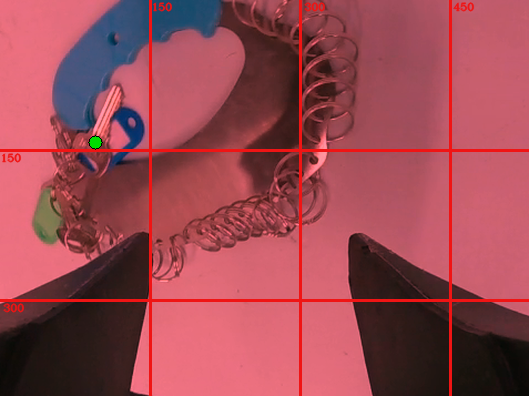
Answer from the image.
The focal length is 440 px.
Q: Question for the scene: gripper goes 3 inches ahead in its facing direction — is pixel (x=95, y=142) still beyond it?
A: yes
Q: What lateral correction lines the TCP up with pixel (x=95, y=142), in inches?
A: left 3.4 inches
